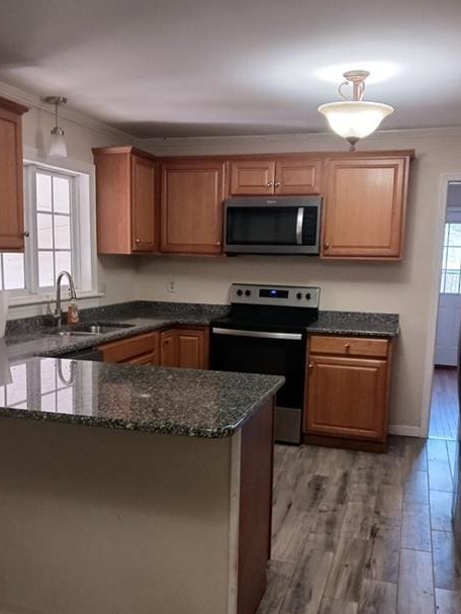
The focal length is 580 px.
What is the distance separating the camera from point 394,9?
221cm

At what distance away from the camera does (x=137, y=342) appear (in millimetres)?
3912

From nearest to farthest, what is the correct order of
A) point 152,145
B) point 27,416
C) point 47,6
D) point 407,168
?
1. point 27,416
2. point 47,6
3. point 407,168
4. point 152,145

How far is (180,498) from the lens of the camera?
6.31 ft

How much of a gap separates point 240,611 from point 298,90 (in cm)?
268

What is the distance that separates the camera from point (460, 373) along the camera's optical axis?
2821mm

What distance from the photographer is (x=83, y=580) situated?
81.1 inches

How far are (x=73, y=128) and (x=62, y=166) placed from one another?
0.30m

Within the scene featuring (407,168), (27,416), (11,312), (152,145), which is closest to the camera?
(27,416)

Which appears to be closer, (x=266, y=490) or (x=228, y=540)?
(x=228, y=540)

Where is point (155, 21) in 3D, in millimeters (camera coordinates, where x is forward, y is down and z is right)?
(2383, -1147, -305)

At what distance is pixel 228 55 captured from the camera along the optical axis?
9.05 ft

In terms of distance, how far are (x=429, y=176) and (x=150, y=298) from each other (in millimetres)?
2487

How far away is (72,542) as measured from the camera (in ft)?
6.76

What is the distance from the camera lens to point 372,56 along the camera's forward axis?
2718mm

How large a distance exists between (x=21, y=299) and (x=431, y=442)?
126 inches

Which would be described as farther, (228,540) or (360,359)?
(360,359)

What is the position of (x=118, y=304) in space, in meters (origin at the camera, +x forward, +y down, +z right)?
(4.78, -0.01, -0.93)

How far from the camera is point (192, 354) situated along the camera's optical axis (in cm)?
446

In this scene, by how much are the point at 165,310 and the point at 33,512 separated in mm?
3052

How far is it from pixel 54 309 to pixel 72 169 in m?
1.01

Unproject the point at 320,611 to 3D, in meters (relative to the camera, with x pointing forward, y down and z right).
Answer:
(2.24, 1.21, 0.36)
